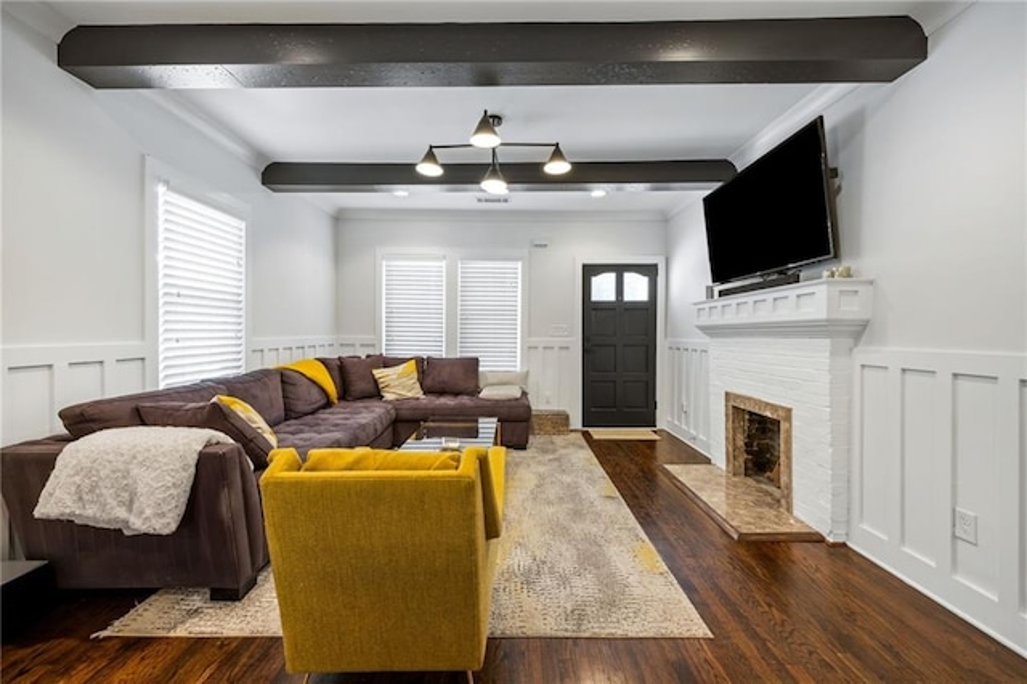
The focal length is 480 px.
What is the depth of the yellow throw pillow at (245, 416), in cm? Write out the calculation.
Endpoints: (214, 396), (278, 443)
True size ≈ 43.3 cm
Size in the image = √((278 - 214)² + (443 - 396)²) = 79 px
Distance from the camera = focal length × true size / size in the image = 480 × 43.3 / 79 = 263.1 cm
